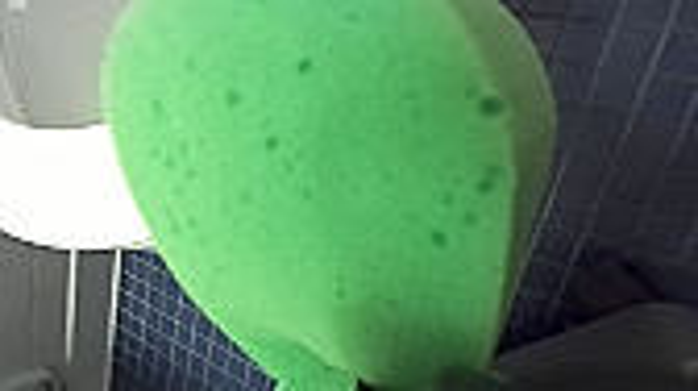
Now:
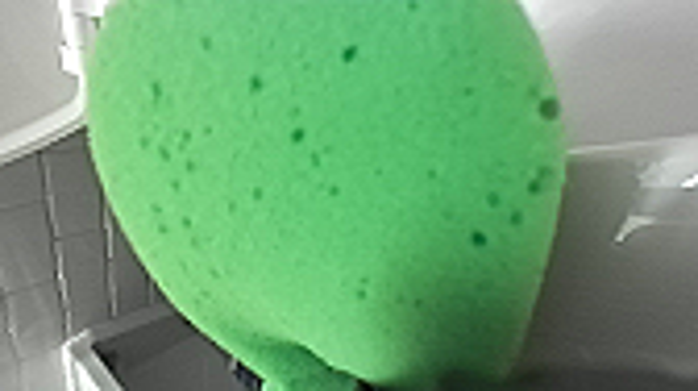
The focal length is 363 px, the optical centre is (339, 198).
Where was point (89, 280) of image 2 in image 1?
out of view
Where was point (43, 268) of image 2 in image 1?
out of view
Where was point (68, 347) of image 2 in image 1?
out of view
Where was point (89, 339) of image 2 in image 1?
out of view
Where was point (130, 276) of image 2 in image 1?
out of view
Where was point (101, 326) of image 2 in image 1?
out of view
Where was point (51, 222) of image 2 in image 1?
out of view
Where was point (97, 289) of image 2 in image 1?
out of view
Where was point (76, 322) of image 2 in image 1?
out of view
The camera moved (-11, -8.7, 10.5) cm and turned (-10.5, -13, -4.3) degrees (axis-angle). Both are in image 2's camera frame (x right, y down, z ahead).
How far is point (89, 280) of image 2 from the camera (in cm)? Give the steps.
Match in image 1: out of view, so can't triangulate
Depth by eye ≈ 69.6 cm
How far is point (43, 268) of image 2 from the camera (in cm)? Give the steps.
Match in image 1: out of view, so can't triangulate
Depth by eye ≈ 62.1 cm
